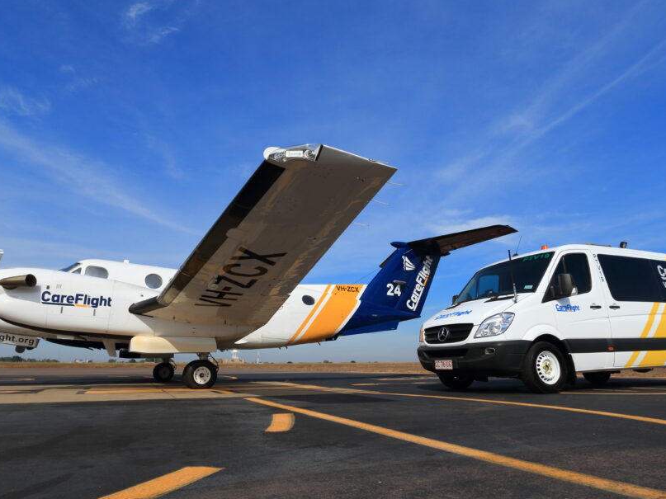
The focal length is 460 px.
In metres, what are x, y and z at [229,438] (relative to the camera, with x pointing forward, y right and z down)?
(3.62, -0.82, 1.49)

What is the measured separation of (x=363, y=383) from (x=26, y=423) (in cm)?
750

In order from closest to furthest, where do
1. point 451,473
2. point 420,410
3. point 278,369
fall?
point 451,473 → point 420,410 → point 278,369

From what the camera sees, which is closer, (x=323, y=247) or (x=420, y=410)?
(x=420, y=410)

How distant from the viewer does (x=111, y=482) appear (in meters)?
2.36

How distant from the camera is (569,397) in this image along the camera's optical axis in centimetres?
697

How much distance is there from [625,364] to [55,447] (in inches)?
348

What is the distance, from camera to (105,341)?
1035 cm

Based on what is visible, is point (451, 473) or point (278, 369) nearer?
point (451, 473)

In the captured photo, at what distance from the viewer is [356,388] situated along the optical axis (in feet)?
30.7

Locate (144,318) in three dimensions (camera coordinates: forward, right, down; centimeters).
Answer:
(973, -400, 147)

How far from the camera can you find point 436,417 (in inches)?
185

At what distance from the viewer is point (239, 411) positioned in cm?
529

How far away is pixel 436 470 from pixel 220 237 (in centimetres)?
549

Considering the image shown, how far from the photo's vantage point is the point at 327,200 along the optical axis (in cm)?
659

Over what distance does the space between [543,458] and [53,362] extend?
45323 mm

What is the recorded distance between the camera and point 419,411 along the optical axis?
5.26 meters

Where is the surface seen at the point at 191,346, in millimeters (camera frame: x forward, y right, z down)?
(9885, -3045, 2097)

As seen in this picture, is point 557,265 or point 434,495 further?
point 557,265

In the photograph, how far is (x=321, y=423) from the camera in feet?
14.2

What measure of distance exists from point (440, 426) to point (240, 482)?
90.7 inches

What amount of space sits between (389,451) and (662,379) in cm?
1227

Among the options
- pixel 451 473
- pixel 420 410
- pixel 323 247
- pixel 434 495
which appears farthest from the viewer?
pixel 323 247
